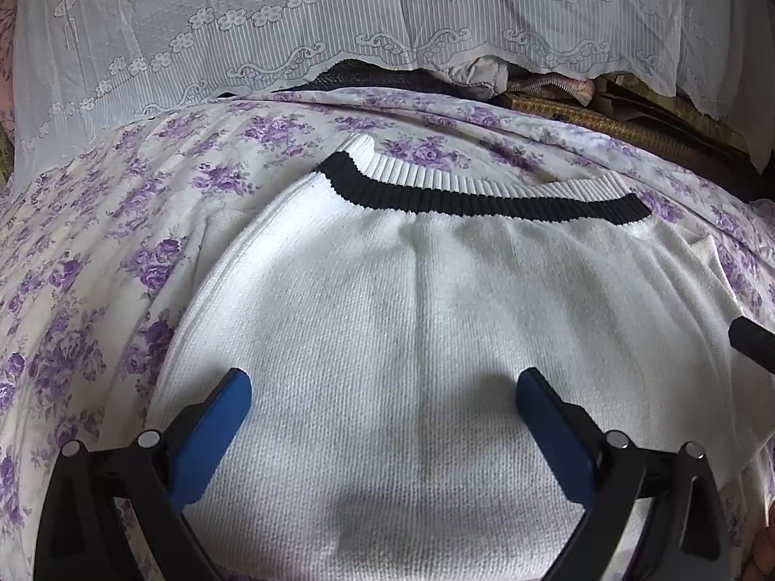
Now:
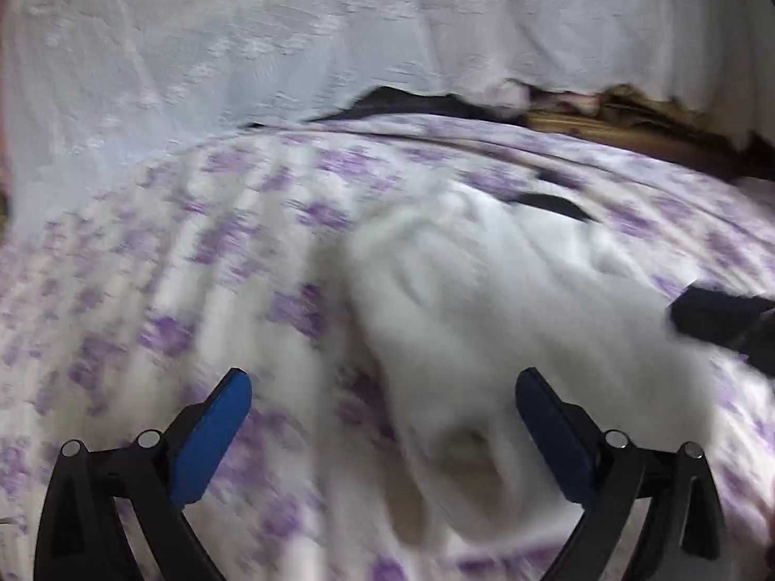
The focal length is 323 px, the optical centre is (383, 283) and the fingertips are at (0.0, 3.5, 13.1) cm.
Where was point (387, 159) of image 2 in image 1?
[315, 127]
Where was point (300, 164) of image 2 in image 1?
[231, 130]
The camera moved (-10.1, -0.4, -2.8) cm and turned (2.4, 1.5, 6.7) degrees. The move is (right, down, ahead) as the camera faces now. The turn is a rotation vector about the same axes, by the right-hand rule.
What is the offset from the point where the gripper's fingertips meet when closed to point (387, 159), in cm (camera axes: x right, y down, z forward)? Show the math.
Same point in image 1: (315, 127)
Lens distortion: too large to triangulate
Depth ≈ 33.7 cm
Right of the camera ≈ 0.5 cm
Down from the camera ≈ -13.6 cm
Offset = (right, down, depth) - fingertips = (0.5, -13.6, 33.7) - (0.0, 3.5, 13.1) = (0.5, -17.1, 20.6) cm
Is that point where the fingertips would close? no
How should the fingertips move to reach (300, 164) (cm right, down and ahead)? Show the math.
Same point in image 1: (231, 130)
Lens distortion: too large to triangulate
Depth ≈ 32.5 cm
Right of the camera ≈ -8.9 cm
Down from the camera ≈ -12.9 cm
Offset = (right, down, depth) - fingertips = (-8.9, -12.9, 32.5) - (0.0, 3.5, 13.1) = (-8.9, -16.4, 19.4) cm
Is that point where the fingertips would close? no
